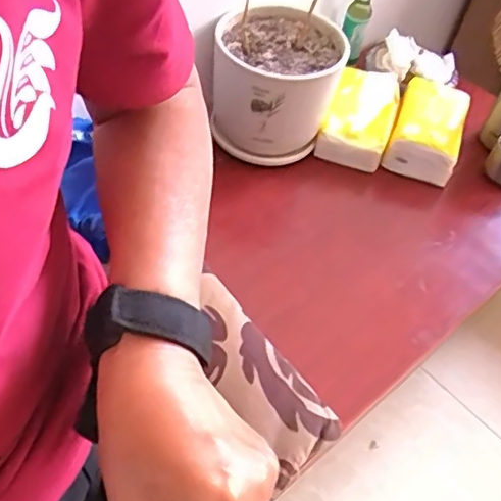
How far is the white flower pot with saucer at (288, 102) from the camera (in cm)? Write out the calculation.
Endpoints: (280, 5), (280, 166)
Physical span ≈ 22.4 cm
Span in pixels = 166 - 5 = 161 px
Focal length ≈ 590 px
Depth = focal length · physical span / span in pixels = 590 · 22.4 / 161 = 82.1 cm
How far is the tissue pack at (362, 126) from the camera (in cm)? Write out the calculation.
Endpoints: (374, 71), (342, 166)
Physical span ≈ 14.9 cm
Span in pixels = √((374 - 342)² + (166 - 71)²) = 100 px
Depth = focal length · physical span / span in pixels = 590 · 14.9 / 100 = 87.9 cm
